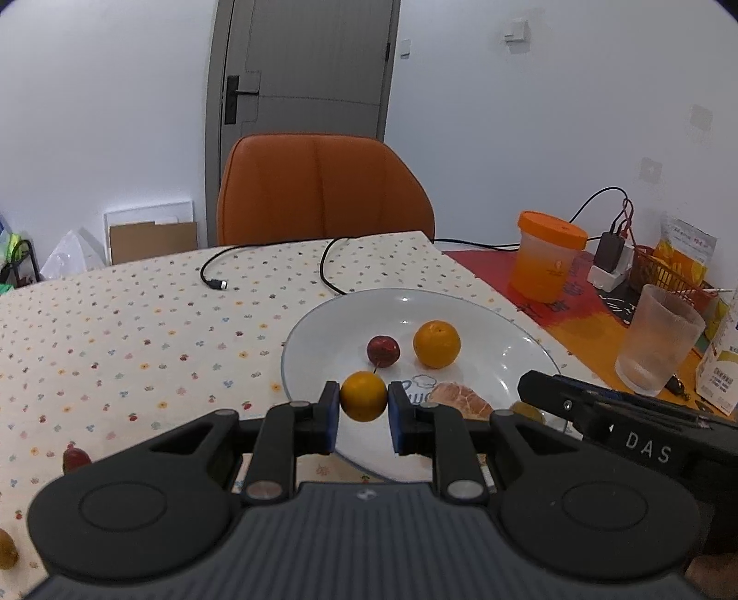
Taking depth into account, the point at (174,331) and the point at (312,441) are 252 mm apart.
The point at (312,441) has a depth from the camera of 96 mm.
The point at (172,67) is more remote from the camera than the point at (633,301) by 562 mm.
The image puts the point at (590,318) at a depth of 413 mm.
